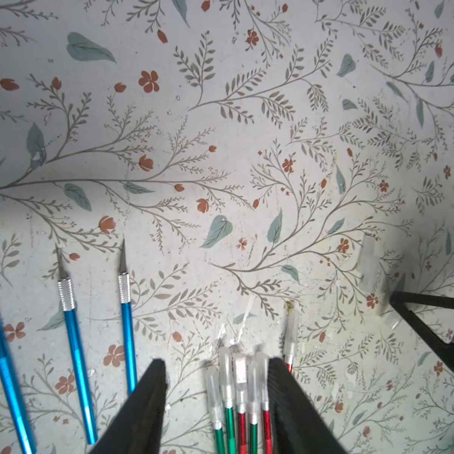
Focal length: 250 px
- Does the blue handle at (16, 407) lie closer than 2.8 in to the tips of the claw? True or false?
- False
